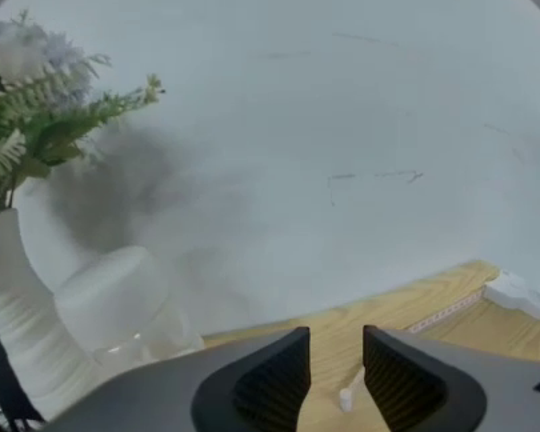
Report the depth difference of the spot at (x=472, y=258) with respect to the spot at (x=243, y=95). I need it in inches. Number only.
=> 1.3
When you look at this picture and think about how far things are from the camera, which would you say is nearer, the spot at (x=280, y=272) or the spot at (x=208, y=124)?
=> spot at (x=208, y=124)
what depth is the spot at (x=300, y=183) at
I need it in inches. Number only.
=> 7.4
